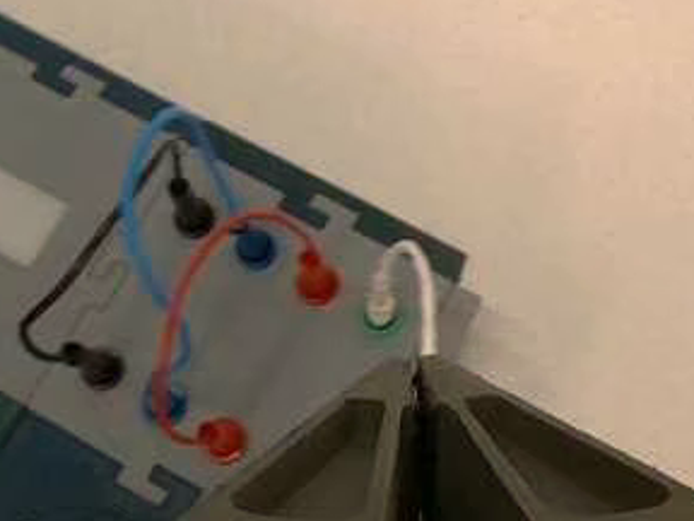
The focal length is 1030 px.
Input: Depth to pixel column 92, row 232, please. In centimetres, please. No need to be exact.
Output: 33
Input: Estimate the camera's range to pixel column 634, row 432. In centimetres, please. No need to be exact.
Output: 39
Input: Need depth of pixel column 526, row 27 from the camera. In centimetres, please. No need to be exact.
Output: 43
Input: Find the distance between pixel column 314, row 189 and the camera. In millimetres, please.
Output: 332
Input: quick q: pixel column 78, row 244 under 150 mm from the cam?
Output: No
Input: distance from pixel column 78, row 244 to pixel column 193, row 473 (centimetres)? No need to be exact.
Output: 8
